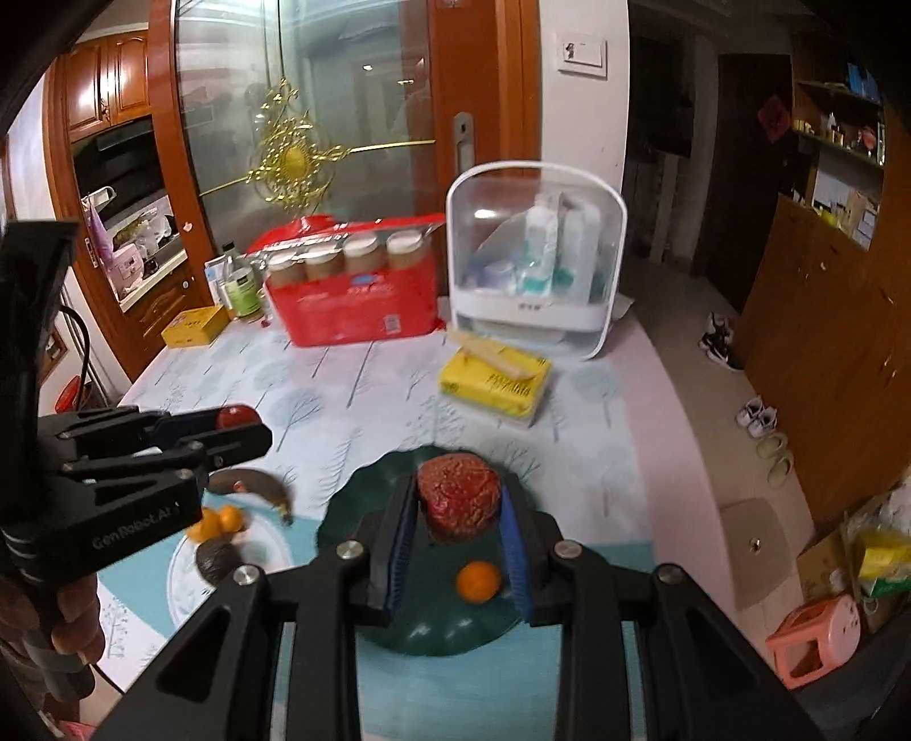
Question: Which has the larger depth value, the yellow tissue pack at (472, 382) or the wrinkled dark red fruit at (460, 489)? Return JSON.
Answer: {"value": "yellow tissue pack"}

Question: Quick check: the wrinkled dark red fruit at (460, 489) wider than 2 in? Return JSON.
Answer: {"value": false}

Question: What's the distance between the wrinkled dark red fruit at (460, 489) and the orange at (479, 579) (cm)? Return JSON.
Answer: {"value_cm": 21.9}

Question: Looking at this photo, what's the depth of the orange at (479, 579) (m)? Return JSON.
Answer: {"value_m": 0.278}

